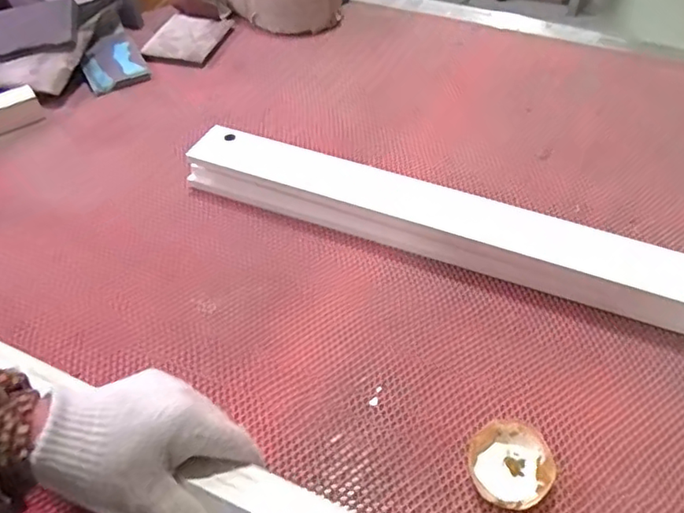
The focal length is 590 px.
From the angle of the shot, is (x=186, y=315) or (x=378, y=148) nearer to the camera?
(x=186, y=315)

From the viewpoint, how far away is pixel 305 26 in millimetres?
904

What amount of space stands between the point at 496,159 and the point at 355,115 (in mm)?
193

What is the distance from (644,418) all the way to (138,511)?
39.9 centimetres

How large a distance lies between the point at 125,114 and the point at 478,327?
1.790ft

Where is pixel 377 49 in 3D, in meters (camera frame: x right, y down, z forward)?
(0.053, -0.306, 0.852)

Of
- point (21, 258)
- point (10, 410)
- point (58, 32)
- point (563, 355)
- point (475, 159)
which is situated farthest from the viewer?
point (58, 32)

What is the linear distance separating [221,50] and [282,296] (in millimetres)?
471

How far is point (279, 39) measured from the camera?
90.5cm

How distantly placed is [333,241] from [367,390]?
0.17 metres

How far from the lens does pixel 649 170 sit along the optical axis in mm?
672

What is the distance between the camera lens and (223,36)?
0.90m

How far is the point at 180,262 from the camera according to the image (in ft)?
2.04

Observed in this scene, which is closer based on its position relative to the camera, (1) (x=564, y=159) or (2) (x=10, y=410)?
(2) (x=10, y=410)

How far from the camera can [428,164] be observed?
2.337 ft

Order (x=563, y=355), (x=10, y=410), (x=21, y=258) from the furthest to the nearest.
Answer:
1. (x=21, y=258)
2. (x=563, y=355)
3. (x=10, y=410)

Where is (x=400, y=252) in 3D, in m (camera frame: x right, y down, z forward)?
(0.061, -0.004, 0.606)

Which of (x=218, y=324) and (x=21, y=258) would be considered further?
(x=21, y=258)

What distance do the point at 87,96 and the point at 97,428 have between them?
1.882 ft

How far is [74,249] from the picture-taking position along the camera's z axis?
636 mm

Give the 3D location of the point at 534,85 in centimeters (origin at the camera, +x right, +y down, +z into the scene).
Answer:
(26.4, -23.5, 78.2)

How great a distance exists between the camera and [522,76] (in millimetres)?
796

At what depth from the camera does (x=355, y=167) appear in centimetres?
61.0
